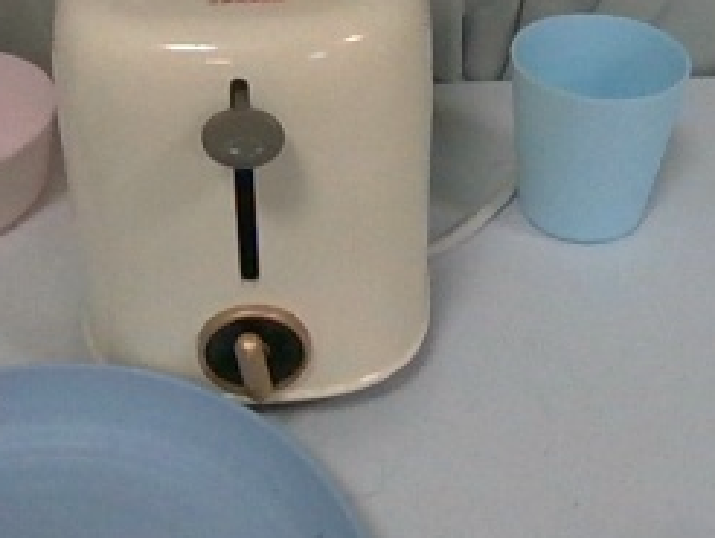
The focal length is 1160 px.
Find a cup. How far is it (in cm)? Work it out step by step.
Pixel: (606, 161)
Endpoints: (601, 15), (601, 239)
Apparent span = 239 − 15 = 224 px
Real span ≈ 10.3 cm
Distance = focal length × real span / apparent span = 1160 × 10.3 / 224 = 53.3 cm
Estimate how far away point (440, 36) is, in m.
0.612
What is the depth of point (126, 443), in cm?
41.7
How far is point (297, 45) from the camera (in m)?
0.362
